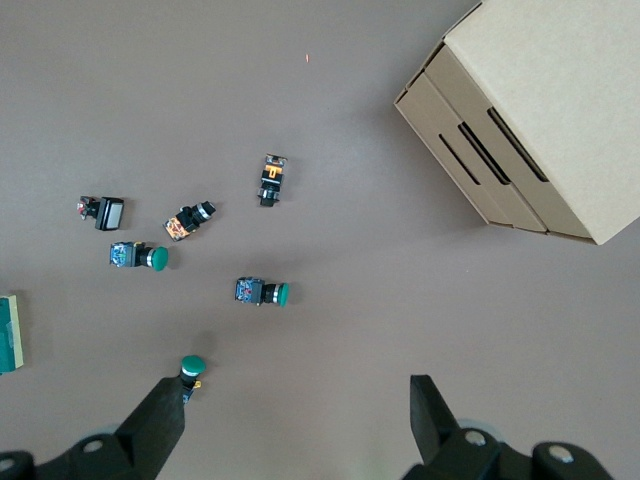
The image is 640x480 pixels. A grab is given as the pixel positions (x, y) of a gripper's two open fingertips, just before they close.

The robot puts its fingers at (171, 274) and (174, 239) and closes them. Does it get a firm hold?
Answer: No

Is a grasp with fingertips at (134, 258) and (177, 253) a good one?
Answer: No

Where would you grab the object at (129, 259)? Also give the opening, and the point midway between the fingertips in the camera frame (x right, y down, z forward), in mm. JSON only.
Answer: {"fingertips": [[141, 270], [143, 236]], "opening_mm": 56, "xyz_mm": [-284, 19, 608]}

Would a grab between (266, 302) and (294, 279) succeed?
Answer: No

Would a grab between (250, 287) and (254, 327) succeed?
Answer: No

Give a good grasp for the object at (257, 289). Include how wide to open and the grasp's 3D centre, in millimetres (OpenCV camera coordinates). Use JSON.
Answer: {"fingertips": [[261, 306], [265, 271]], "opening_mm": 57, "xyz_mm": [-94, 76, 616]}

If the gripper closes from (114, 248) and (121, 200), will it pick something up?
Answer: No

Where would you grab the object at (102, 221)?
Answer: [[109, 238], [116, 187]]

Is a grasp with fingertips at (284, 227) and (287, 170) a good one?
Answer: No

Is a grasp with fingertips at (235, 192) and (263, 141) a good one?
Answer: No

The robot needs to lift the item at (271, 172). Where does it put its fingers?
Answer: [[257, 178], [289, 185]]

